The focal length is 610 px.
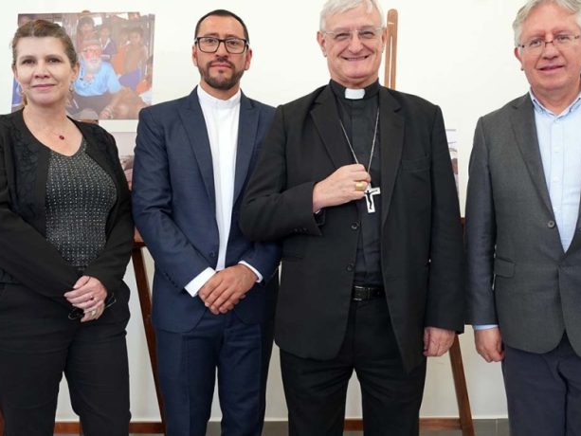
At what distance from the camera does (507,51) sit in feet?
10.5

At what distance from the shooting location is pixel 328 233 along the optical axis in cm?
180

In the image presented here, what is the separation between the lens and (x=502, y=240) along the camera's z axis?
1.85 metres

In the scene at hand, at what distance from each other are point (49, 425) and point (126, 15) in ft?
5.89

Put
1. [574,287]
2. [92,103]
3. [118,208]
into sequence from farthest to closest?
[92,103] > [118,208] > [574,287]

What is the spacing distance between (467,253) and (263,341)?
82cm

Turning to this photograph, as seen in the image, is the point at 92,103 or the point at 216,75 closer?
the point at 216,75

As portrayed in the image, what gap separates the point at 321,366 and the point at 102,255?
825 millimetres

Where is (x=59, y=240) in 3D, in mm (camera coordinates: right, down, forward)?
(-746, 72, 2014)

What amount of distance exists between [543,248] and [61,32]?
5.69ft

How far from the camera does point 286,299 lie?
187cm

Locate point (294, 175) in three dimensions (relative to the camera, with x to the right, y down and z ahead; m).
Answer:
(0.01, -0.13, 1.88)

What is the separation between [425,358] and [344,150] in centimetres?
69

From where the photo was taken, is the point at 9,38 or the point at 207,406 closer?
the point at 207,406

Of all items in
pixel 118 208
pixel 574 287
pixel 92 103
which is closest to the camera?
pixel 574 287

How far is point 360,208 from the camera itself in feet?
5.86

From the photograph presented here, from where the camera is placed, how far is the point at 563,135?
5.88ft

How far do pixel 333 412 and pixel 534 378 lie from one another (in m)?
0.63

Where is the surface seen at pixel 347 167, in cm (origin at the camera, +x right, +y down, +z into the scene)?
(16, -15, 174)

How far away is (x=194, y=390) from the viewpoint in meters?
2.21

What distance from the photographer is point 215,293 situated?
2.08 meters

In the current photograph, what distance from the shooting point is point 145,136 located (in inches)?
89.2

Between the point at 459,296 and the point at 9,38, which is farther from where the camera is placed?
the point at 9,38
